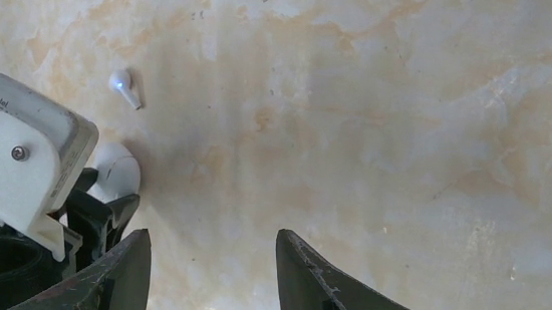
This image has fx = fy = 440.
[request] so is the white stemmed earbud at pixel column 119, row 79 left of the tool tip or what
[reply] Yep.
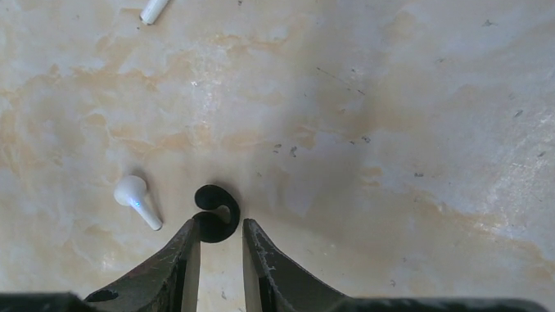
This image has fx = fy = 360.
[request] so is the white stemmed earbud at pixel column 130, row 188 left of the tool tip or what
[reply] Yep.
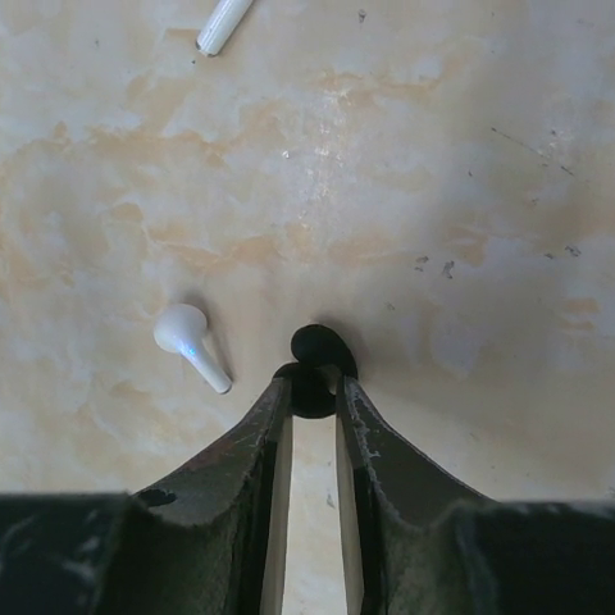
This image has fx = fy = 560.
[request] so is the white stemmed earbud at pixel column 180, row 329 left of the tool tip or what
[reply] Yep.
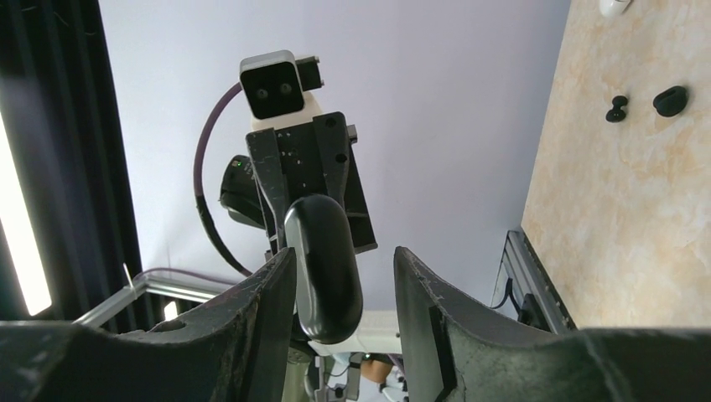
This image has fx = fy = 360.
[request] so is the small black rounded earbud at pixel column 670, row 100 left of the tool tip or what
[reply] Nope.
